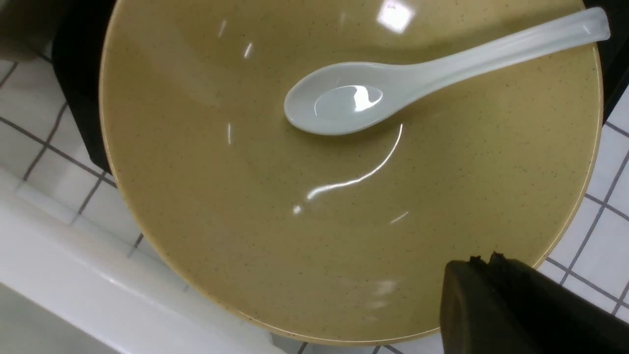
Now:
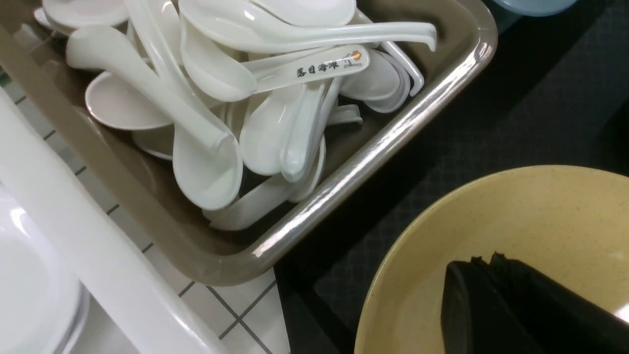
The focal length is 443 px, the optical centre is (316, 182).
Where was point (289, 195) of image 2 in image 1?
out of view
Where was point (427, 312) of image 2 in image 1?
[218, 75]
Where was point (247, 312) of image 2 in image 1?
[52, 134]
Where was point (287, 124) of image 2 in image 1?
out of view
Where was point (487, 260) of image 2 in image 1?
on the gripper
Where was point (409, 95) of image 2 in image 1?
out of view
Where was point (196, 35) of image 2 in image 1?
out of view
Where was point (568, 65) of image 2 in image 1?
out of view
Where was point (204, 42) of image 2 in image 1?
out of view
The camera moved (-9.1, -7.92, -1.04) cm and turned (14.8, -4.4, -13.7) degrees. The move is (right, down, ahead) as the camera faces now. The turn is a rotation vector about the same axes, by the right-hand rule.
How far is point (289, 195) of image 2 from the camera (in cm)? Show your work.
Match in image 1: out of view, so can't triangulate
Depth by eye ≈ 26.1 cm
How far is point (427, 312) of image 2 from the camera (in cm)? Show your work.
Match in image 1: (218, 75)
Lens distortion: small
With the camera's turn undone = (218, 75) rotated by (-14.8, 4.4, 13.7) degrees = (269, 176)
Parallax in x = 269 - 427 = -158 px
Pixels from centre = 269 - 316 = -47 px
Depth = (focal length × move right - pixels from centre × move ahead) / parallax = (443 × (-9.1) - (-47) × (-1.04)) / (-158) = (-4031.3 - 48.88) / (-158) = -4080.18 / (-158) = 25.8 cm
